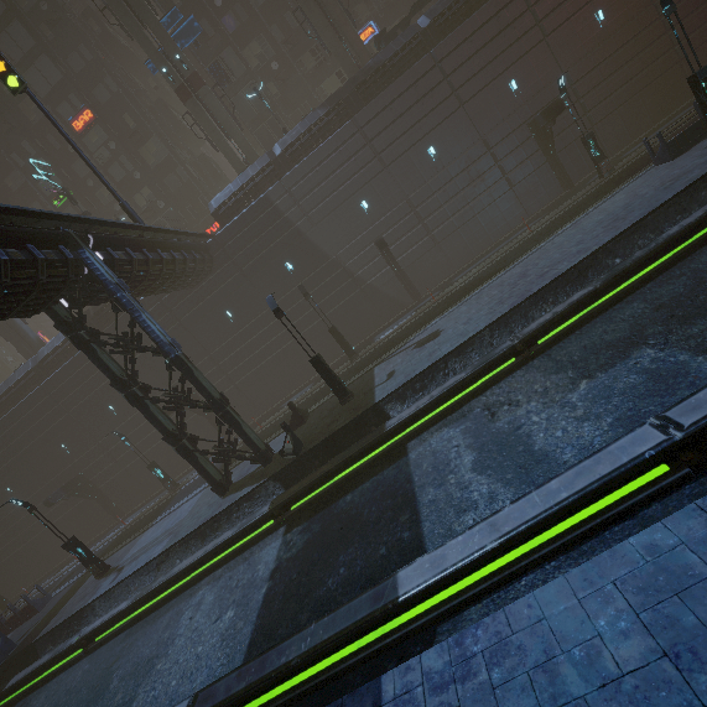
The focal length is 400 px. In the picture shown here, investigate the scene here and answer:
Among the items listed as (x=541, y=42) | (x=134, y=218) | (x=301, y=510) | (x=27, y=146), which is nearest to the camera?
(x=301, y=510)

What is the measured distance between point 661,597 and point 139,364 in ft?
107

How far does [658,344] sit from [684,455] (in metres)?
3.88

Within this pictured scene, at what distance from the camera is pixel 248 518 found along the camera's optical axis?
47.3 feet

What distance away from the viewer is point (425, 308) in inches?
926

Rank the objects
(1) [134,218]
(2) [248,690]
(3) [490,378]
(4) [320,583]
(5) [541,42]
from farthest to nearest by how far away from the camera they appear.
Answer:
(5) [541,42] → (1) [134,218] → (3) [490,378] → (4) [320,583] → (2) [248,690]

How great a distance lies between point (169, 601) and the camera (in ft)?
48.4

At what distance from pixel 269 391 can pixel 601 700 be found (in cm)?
2852

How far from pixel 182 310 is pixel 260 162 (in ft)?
38.1

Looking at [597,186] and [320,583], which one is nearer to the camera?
[320,583]

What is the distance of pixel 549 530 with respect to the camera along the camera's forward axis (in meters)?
6.21

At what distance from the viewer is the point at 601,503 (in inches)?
237

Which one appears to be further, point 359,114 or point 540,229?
point 359,114

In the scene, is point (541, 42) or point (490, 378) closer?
point (490, 378)

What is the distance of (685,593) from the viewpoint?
362 centimetres

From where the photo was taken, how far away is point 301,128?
88.0ft

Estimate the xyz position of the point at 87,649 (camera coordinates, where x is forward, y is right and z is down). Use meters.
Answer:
(15.60, -10.45, 11.66)

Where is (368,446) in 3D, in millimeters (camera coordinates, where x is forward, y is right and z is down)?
(13002, 508, 3087)

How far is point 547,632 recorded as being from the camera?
13.6 ft

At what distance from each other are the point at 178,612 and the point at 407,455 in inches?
376

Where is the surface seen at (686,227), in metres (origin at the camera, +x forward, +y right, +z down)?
(11.01, 9.45, -3.57)

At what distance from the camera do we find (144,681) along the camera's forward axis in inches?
435

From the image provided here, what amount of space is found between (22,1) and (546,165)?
4488 cm
